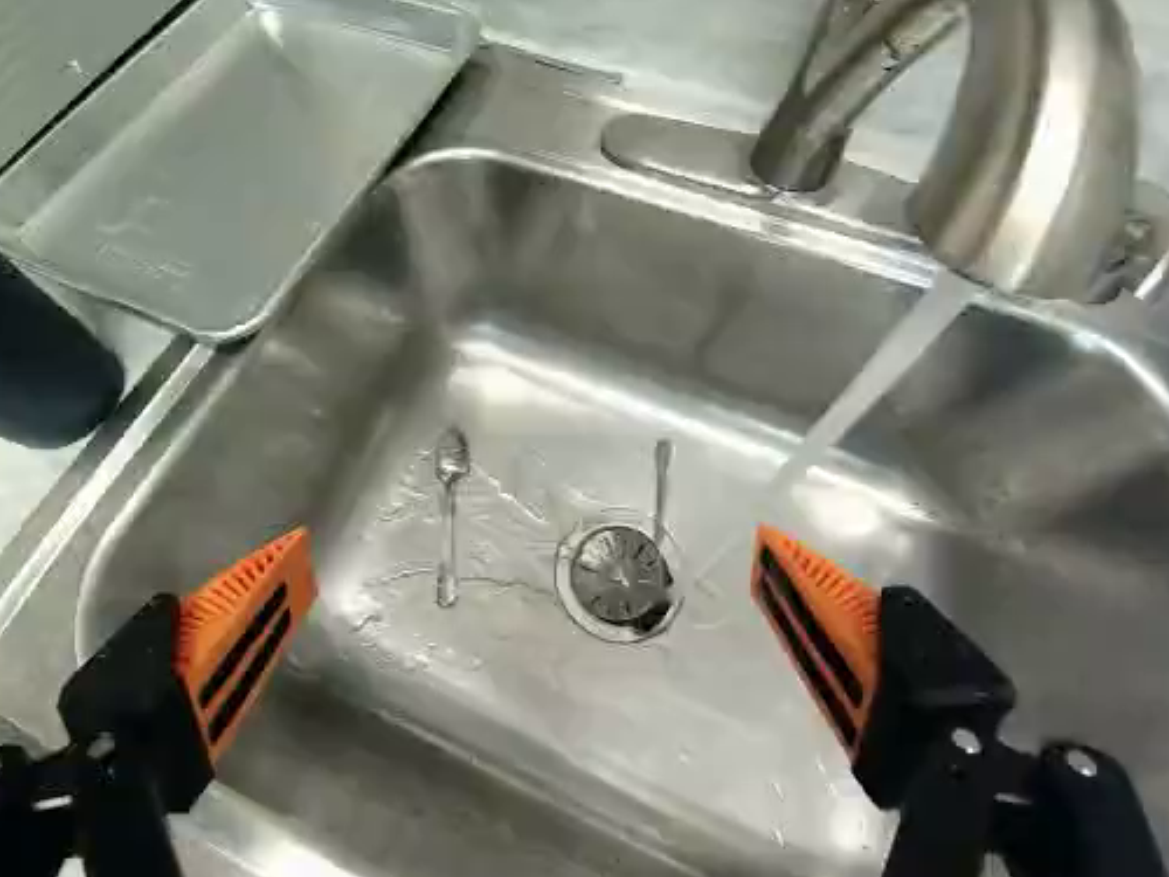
what depth is the drain at
=> Looks like 48.8 centimeters.
Find the true width of the drain.
=> 9.7 centimeters wide.
